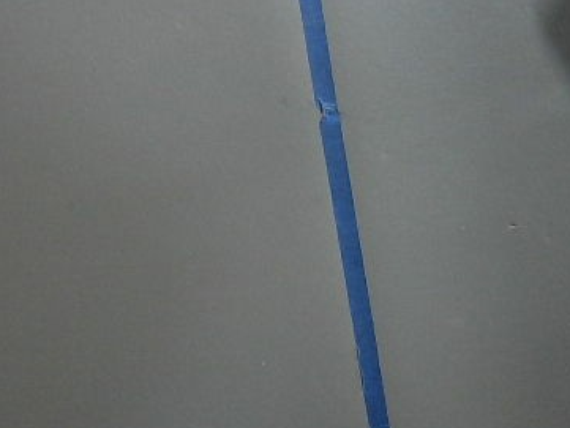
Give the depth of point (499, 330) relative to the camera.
14.4 inches

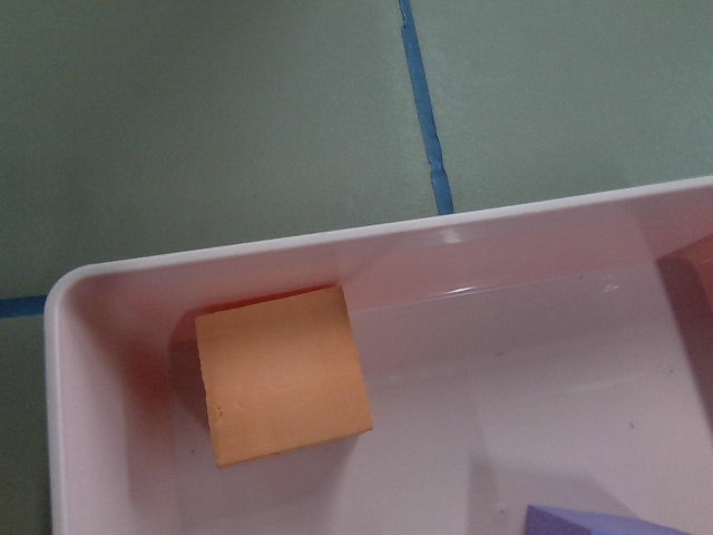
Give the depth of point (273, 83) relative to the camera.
12.6 inches

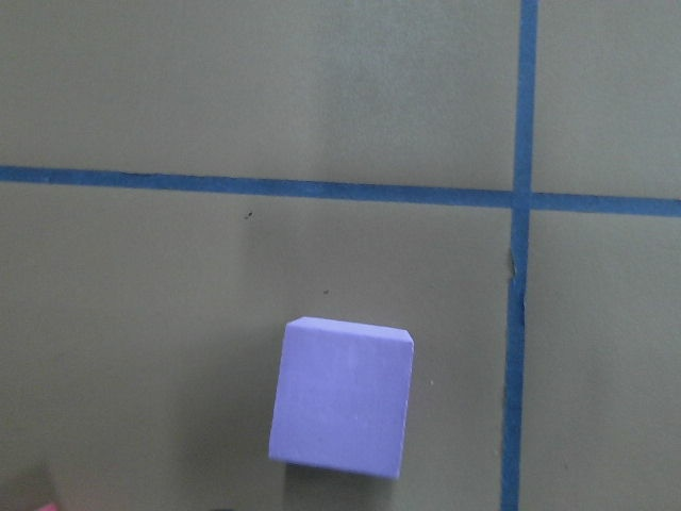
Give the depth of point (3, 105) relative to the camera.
12.1 inches

